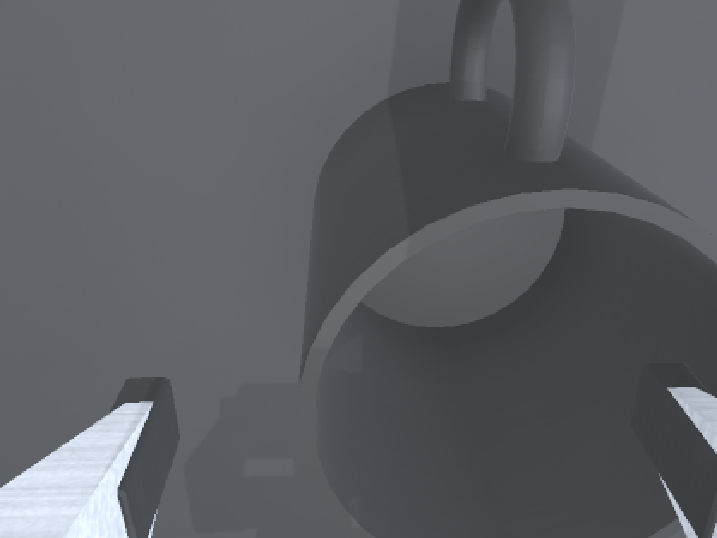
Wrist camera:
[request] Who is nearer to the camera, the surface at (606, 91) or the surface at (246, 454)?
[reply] surface at (606, 91)
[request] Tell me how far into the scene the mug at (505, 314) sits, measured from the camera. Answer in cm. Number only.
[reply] 23.1
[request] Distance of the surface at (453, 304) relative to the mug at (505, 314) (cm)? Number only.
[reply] 1.8
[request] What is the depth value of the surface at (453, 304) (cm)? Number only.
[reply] 23.4
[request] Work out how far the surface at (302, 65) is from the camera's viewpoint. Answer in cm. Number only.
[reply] 20.5
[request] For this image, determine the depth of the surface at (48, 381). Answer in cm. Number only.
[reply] 24.5
